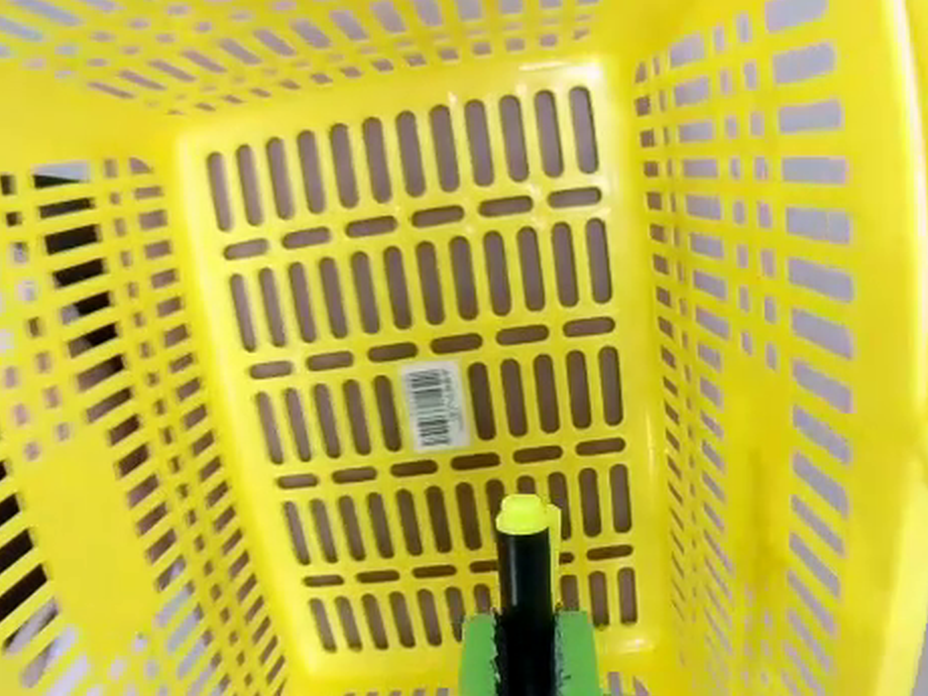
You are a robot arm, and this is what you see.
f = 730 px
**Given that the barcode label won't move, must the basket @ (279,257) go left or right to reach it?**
right

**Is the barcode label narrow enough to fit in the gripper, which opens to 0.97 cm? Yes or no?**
no

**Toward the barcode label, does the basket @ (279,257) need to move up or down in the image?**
down

